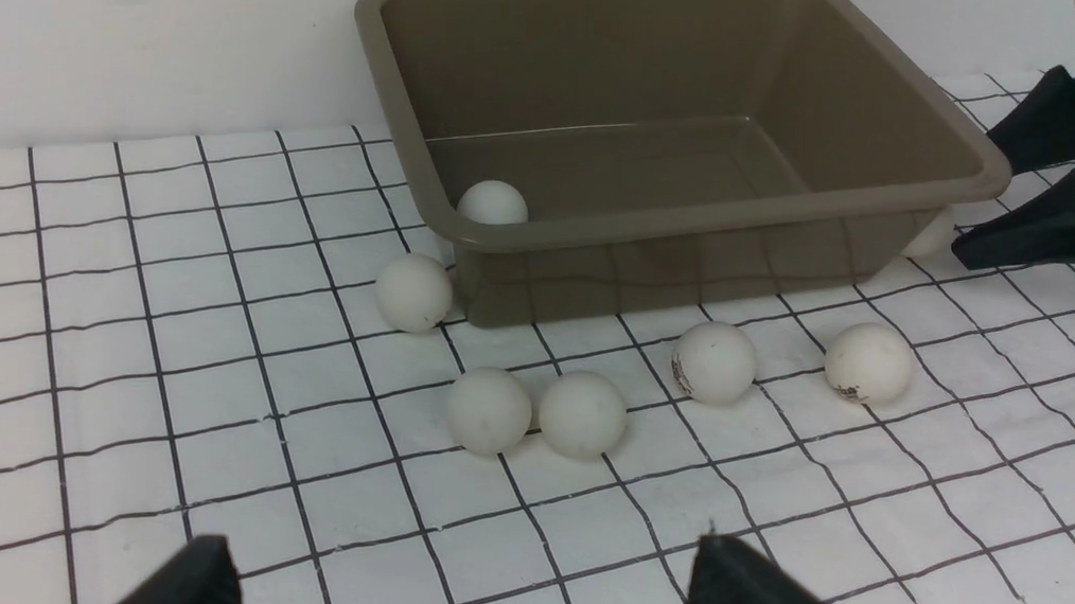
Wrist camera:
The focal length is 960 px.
Query: If the camera stays put, does the box at (x=730, y=147) need to go right or left to end up horizontally centred?
a) left b) right
Result: a
Query: The table tennis ball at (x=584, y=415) won't move. To reach it, does the box at (x=730, y=147) go up or down in the image?
a) up b) down
Result: b
Query: Does the table tennis ball measure over 7cm across?
a) No b) Yes
Result: a
Query: Which is it for the table tennis ball to reach the box at (x=730, y=147): farther from the camera, or closer to it?
a) closer b) farther
Result: b
